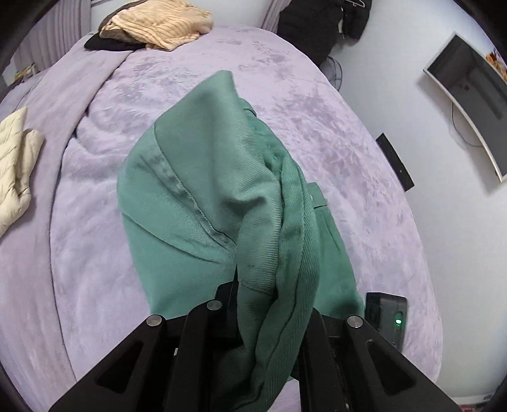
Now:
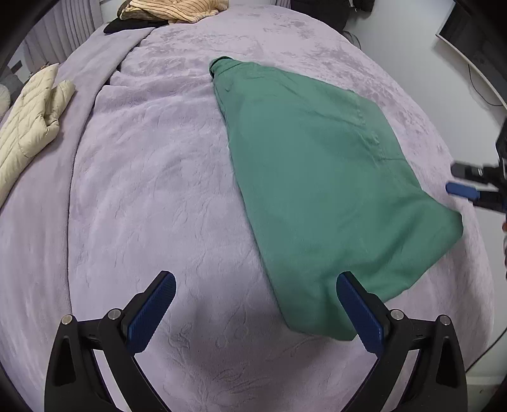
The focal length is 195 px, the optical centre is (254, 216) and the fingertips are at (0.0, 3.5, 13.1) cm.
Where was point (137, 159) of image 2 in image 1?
[105, 253]
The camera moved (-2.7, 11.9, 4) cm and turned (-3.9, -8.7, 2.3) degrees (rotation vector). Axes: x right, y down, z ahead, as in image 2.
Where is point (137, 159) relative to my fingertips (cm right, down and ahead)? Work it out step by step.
In image 1: (105, 253)
Lens distortion: too large to triangulate
Estimated depth: about 21.1 cm
Right of the camera: about -15.2 cm
Down from the camera: about -7.3 cm
From the fingertips = (right, down, depth) - fingertips = (-15.2, -7.3, 21.1) - (0.0, 3.5, 13.1) = (-15.2, -10.8, 8.0) cm
Would closing now pinch that exact spot? no
